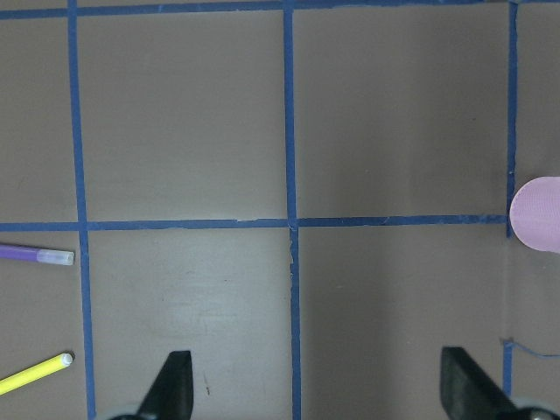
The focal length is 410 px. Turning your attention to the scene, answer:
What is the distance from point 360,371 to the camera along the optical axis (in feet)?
1.525

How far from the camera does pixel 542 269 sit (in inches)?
17.84

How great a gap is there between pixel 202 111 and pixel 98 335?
284 mm

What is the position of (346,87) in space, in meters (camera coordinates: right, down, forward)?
(0.071, -0.136, 0.447)

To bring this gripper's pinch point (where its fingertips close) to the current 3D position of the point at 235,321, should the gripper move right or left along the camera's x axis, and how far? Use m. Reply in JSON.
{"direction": "left", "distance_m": 0.066}

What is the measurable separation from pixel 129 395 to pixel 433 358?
0.354 m

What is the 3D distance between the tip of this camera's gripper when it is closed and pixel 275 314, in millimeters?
309

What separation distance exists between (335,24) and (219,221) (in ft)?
0.827

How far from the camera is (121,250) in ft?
1.519

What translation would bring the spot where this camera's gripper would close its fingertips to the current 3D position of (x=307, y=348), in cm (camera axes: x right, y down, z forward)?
(1.6, 9.9, 30.4)

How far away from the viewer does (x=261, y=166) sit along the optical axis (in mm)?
454

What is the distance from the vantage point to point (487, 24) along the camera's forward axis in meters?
0.440

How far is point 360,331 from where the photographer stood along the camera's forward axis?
462 millimetres

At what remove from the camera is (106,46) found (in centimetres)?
45.0

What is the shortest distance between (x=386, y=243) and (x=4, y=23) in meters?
0.494

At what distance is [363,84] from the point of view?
1.465ft

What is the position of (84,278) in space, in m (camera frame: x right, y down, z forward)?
(-0.227, 0.077, 0.466)

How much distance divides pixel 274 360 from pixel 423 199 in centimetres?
24.9

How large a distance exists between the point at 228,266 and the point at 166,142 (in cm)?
15.6

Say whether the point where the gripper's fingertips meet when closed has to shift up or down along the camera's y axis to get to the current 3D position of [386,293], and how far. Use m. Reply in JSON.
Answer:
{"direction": "down", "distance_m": 0.035}

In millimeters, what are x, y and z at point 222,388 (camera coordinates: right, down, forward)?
(-69, 204, 470)

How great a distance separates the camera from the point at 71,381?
0.473 metres
